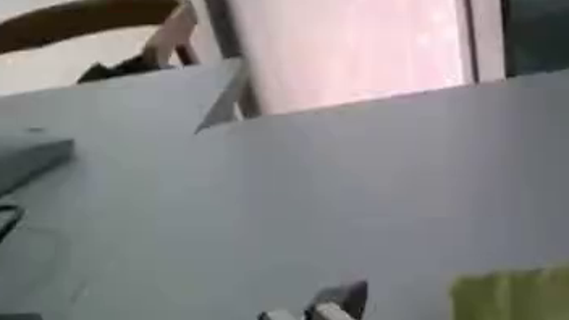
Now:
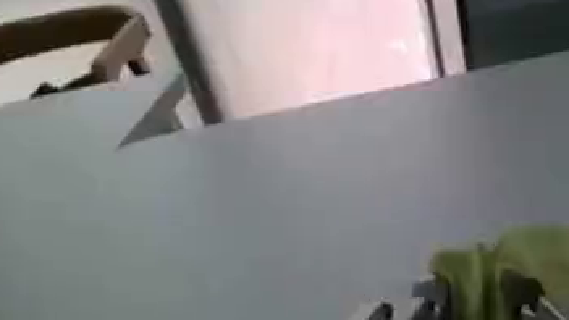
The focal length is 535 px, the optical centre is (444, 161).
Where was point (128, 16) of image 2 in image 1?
[177, 3]
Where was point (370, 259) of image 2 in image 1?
[443, 243]
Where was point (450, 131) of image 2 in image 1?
[507, 132]
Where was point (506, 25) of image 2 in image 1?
[541, 28]
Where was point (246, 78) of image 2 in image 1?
[283, 68]
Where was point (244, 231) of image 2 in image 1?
[325, 212]
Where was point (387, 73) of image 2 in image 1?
[419, 70]
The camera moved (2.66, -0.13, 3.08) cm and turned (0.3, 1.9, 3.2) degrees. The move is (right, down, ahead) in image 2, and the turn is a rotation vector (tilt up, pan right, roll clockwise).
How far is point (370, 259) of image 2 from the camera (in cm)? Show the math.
Match in image 1: (443, 243)
Lens distortion: small
With the camera's turn undone = (443, 243) rotated by (-0.3, -1.9, -3.2) degrees = (430, 246)
Disparity in x = 430 - 370 = 60 px
Pixels from centre = 430 - 444 = -14 px
Depth = (focal length × move right - pixels from centre × move ahead) / disparity = (535 × 2.66 - (-14) × 3.08) / 60 = (1423.1 - (-43.12)) / 60 = 1466.22 / 60 = 24.4 cm
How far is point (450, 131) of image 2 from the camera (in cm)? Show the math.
Match in image 1: (507, 132)
Lens distortion: small
With the camera's turn undone = (507, 132) rotated by (-0.3, -1.9, -3.2) degrees = (487, 132)
Disparity in x = 487 - 450 = 37 px
Pixels from centre = 487 - 444 = 43 px
Depth = (focal length × move right - pixels from centre × move ahead) / disparity = (535 × 2.66 - 43 × 3.08) / 37 = (1423.1 - 132.44) / 37 = 1290.66 / 37 = 34.9 cm
